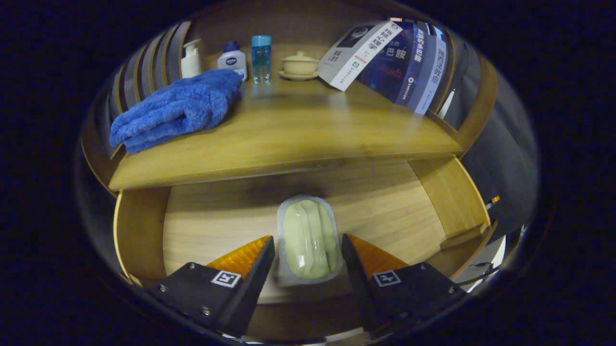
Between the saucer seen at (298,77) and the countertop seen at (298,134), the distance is 21.4 cm.
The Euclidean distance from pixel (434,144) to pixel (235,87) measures 27.4 cm.
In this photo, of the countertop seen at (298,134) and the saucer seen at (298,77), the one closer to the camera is the countertop.
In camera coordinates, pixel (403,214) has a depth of 21.5 cm.
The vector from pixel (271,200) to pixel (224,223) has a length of 7.6 cm.
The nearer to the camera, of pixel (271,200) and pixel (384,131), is pixel (384,131).
